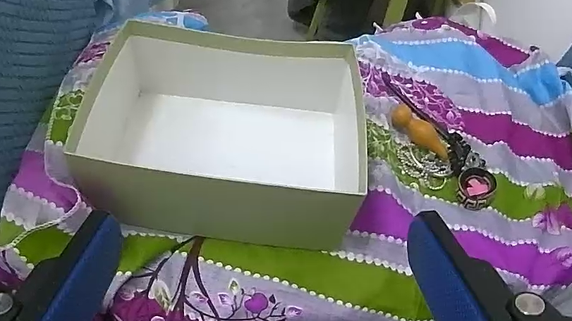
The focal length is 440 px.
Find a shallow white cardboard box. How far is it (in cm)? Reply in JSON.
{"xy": [207, 134], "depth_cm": 48.0}
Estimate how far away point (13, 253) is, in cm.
28.8
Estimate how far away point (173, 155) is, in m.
0.458
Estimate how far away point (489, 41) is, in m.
0.643
